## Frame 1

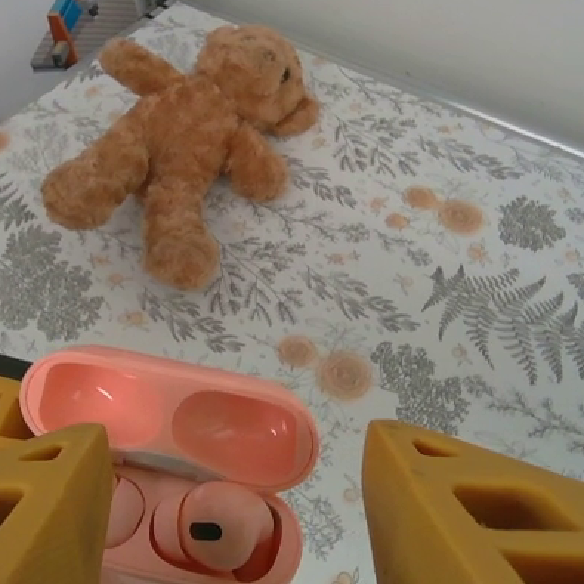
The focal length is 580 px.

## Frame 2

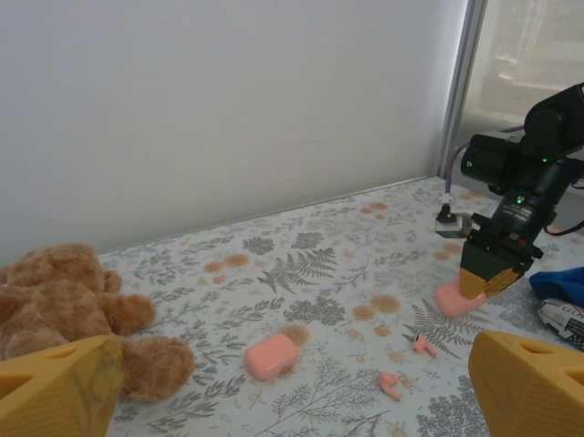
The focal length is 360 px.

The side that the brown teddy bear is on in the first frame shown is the left.
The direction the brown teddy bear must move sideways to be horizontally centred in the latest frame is right.
